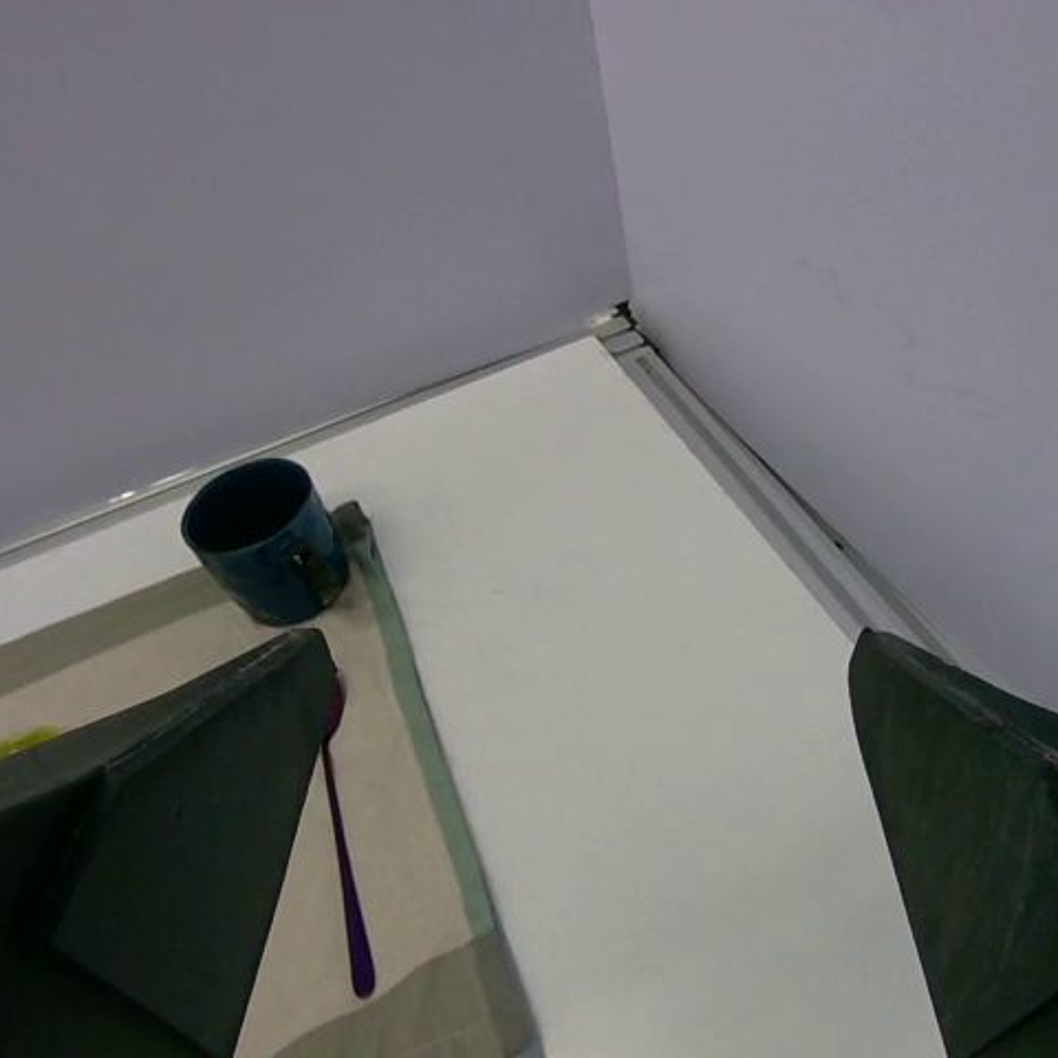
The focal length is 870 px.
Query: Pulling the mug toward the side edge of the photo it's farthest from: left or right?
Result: right
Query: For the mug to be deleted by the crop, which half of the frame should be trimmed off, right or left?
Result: left
